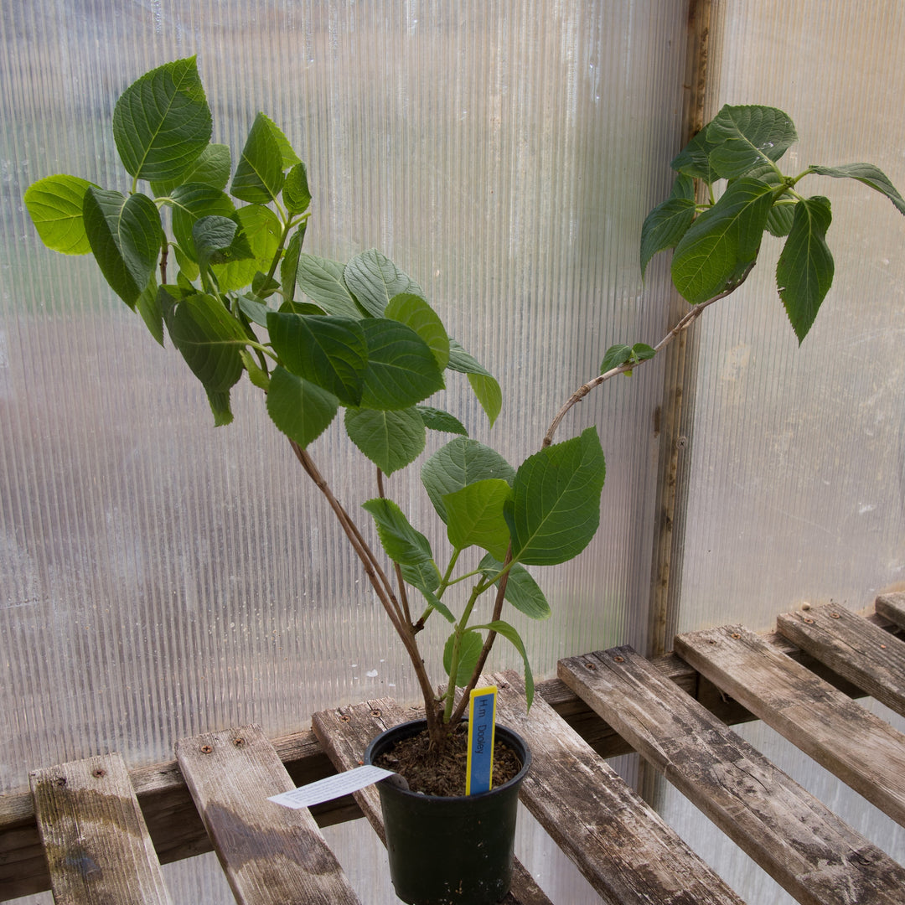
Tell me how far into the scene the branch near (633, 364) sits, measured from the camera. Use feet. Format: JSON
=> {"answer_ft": 4.8}
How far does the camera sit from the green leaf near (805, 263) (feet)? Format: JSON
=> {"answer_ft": 4.7}
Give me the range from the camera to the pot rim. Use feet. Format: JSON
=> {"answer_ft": 4.6}
